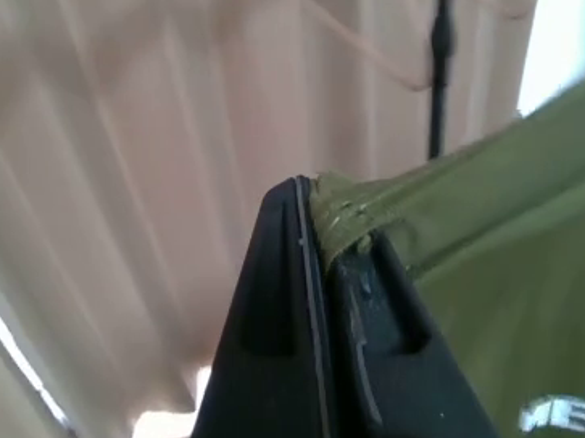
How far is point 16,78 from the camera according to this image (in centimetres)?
63.2

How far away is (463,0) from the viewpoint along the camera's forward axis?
1125mm

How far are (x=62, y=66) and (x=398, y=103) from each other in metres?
0.71

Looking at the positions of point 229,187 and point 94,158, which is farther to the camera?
point 229,187

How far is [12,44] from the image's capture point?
0.61 meters

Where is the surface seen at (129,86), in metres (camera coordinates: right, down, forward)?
(-0.231, -0.191, 0.733)

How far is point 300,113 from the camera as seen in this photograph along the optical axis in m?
0.96

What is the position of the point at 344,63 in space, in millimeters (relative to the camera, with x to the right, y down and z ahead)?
(96, -292, 977)

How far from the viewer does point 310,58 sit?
92.1cm

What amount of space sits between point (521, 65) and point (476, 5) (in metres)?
0.30

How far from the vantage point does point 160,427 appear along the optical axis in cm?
110.0

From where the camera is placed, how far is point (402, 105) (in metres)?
1.14

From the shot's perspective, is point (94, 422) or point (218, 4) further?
point (94, 422)

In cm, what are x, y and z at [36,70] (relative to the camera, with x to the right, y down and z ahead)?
(-32.2, -18.8, 64.0)

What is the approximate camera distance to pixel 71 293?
2.742 feet

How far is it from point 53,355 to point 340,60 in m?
0.72

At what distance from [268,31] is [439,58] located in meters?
0.30

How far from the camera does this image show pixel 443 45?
2.162ft

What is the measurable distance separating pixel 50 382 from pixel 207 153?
1.523 ft

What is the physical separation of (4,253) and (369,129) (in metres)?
0.73
